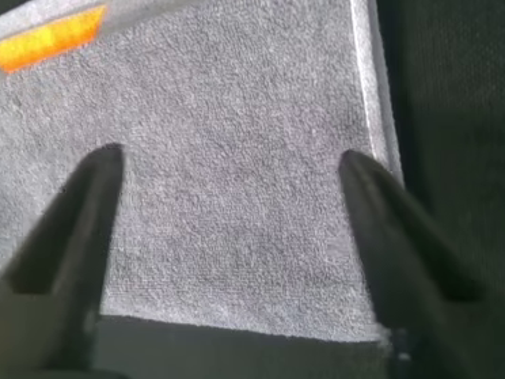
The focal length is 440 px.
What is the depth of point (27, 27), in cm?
23.8
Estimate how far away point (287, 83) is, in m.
0.19
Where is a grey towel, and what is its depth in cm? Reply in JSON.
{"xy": [234, 88], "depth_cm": 19.9}
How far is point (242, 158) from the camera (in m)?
0.21
